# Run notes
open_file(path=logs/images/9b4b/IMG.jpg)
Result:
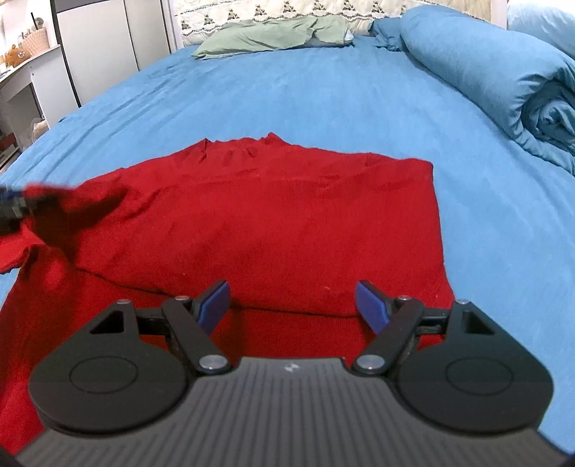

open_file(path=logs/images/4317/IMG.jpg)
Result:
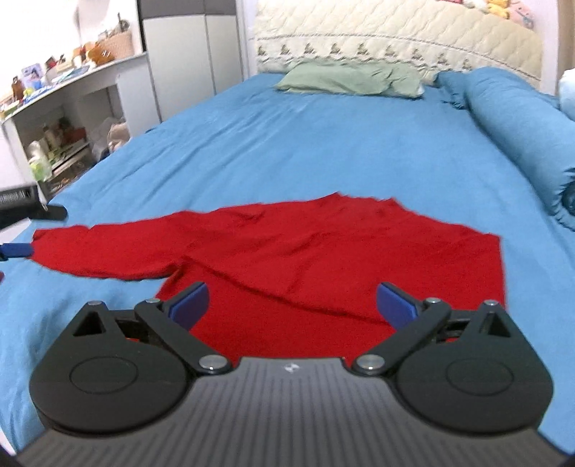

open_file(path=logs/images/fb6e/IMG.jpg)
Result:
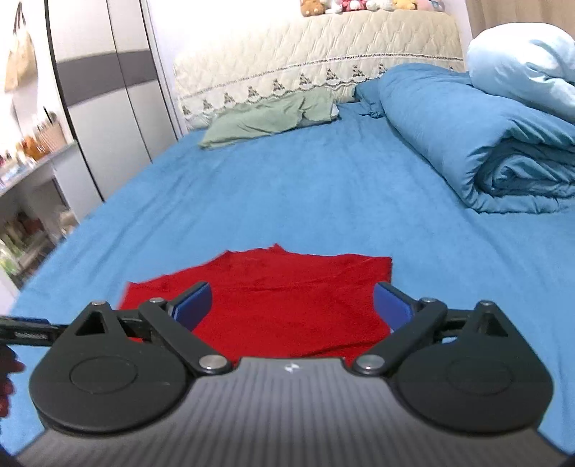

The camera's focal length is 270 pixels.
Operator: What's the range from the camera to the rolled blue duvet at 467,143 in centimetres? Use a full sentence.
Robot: The estimated depth of the rolled blue duvet at 467,143 from the camera is 37.9 centimetres.
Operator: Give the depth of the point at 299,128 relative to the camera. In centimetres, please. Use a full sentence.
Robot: From the viewpoint of this photo, the point at 299,128 is 114.3 centimetres away.
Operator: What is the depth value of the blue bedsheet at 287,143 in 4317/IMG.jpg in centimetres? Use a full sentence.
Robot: The photo places the blue bedsheet at 287,143 in 4317/IMG.jpg at a depth of 65.5 centimetres.
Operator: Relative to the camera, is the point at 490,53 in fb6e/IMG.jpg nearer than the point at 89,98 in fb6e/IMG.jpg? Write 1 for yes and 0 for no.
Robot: 1
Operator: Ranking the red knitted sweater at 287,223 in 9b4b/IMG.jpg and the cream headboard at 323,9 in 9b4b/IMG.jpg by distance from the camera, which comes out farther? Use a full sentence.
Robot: As for the red knitted sweater at 287,223 in 9b4b/IMG.jpg and the cream headboard at 323,9 in 9b4b/IMG.jpg, the farther away is the cream headboard.
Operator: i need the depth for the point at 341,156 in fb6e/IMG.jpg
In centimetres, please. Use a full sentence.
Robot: The depth of the point at 341,156 in fb6e/IMG.jpg is 75.1 centimetres.
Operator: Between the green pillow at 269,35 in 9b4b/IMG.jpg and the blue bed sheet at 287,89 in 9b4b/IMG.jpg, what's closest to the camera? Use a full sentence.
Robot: The green pillow at 269,35 in 9b4b/IMG.jpg and the blue bed sheet at 287,89 in 9b4b/IMG.jpg differ in depth, and the closer of them is the blue bed sheet.
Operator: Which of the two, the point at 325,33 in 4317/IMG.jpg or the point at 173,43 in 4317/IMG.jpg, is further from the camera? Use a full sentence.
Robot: Looking at the point at 325,33 in 4317/IMG.jpg and the point at 173,43 in 4317/IMG.jpg, the one further back is the point at 325,33 in 4317/IMG.jpg.
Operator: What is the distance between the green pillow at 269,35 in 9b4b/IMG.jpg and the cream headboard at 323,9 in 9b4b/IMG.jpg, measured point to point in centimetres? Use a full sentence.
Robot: The green pillow at 269,35 in 9b4b/IMG.jpg and the cream headboard at 323,9 in 9b4b/IMG.jpg are 48.0 centimetres apart.
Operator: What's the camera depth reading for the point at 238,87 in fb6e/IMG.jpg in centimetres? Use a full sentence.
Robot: The point at 238,87 in fb6e/IMG.jpg appears at a camera distance of 150.2 centimetres.
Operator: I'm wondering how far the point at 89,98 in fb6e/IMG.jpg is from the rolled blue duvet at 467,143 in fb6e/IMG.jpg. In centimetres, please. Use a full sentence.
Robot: The vector from the rolled blue duvet at 467,143 in fb6e/IMG.jpg to the point at 89,98 in fb6e/IMG.jpg has a length of 158.6 centimetres.
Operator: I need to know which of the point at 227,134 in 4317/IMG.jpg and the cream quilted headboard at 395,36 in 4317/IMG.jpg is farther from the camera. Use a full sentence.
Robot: Given the point at 227,134 in 4317/IMG.jpg and the cream quilted headboard at 395,36 in 4317/IMG.jpg, the farther one from the lens is the cream quilted headboard at 395,36 in 4317/IMG.jpg.
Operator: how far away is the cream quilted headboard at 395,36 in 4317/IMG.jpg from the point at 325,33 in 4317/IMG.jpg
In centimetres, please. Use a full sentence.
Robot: The straight-line distance between the point at 325,33 in 4317/IMG.jpg and the cream quilted headboard at 395,36 in 4317/IMG.jpg is 41.7 centimetres.
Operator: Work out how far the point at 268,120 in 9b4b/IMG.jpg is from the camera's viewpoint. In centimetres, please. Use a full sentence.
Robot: From the lens, the point at 268,120 in 9b4b/IMG.jpg is about 37.3 centimetres away.
